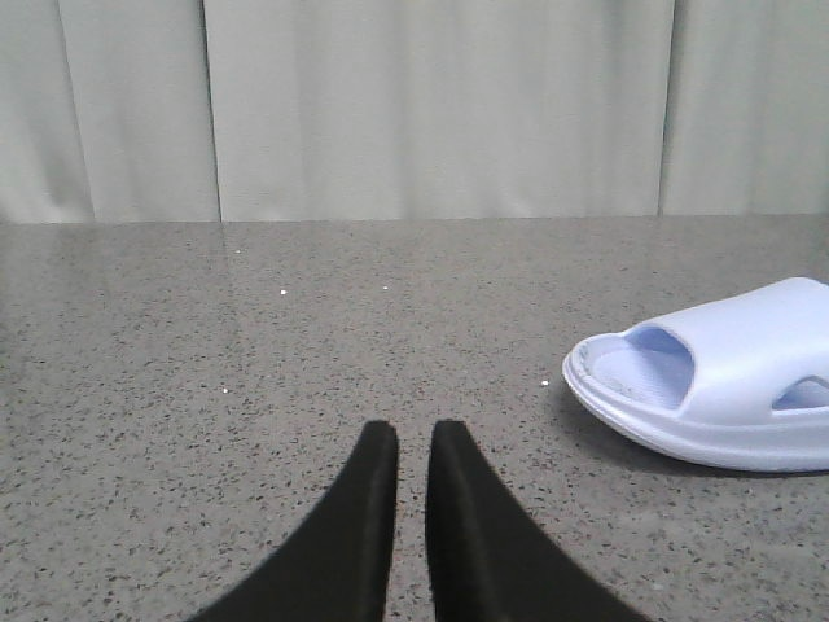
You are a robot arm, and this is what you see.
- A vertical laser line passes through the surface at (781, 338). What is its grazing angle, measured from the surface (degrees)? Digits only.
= 75
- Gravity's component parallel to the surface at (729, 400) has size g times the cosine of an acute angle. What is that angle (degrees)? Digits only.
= 32
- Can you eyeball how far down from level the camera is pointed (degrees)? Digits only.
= 24
